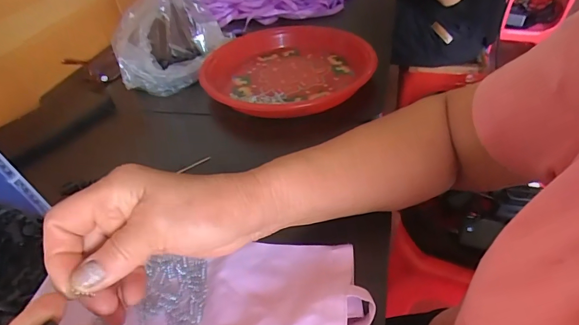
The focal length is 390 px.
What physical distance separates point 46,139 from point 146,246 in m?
0.402

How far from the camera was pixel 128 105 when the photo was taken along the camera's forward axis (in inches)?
22.40

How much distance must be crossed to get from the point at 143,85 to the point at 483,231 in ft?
1.885

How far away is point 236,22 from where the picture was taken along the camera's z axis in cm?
74.0

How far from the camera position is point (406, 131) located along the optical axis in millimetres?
331

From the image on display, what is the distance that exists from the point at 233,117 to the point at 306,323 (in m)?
0.317

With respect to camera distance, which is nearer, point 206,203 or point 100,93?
point 206,203

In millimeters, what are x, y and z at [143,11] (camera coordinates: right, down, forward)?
(-193, -201, 547)

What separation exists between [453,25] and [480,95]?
0.873 m

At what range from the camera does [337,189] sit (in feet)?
0.953

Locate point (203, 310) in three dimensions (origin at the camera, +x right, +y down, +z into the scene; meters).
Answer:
(-0.063, 0.111, 0.287)

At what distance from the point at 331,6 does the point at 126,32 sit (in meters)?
0.394

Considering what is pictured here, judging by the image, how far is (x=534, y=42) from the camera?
1.591m

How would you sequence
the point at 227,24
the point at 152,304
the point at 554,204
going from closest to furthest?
the point at 554,204 → the point at 152,304 → the point at 227,24

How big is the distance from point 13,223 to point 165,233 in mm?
194

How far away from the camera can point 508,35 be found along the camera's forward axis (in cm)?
161.0

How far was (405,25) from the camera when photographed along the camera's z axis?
3.585 ft

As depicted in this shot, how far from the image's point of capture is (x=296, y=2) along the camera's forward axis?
0.751 m

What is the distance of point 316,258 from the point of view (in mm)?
316

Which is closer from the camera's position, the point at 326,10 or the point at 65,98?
the point at 65,98

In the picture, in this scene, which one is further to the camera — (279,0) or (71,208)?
(279,0)

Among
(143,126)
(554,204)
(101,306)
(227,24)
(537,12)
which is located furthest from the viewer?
(537,12)

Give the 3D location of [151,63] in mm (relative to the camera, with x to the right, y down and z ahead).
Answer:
(-183, -132, 544)
